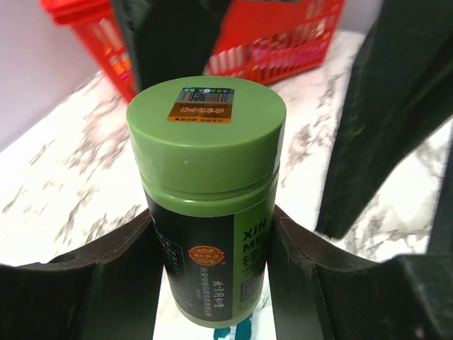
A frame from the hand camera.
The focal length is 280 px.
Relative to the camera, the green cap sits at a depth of 6.7 centimeters.
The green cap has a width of 4.2 centimeters.
